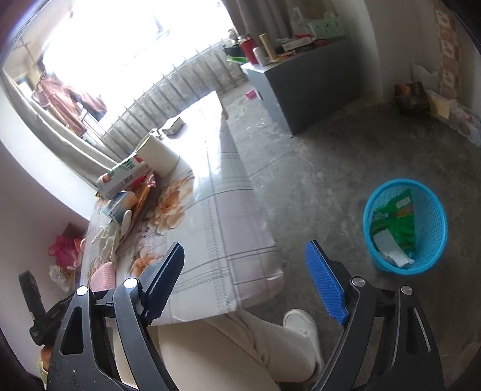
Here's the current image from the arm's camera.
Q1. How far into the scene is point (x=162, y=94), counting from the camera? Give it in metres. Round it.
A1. Its depth is about 1.66 m.

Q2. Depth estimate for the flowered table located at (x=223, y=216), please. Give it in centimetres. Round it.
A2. 23 cm.

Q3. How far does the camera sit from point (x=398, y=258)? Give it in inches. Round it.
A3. 15 in from the camera.

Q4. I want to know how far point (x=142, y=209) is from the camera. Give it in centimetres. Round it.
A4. Looks like 34 cm.

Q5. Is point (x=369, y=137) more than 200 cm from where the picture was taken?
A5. Nope.

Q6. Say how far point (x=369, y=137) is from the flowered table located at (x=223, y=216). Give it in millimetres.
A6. It comes to 831 mm.

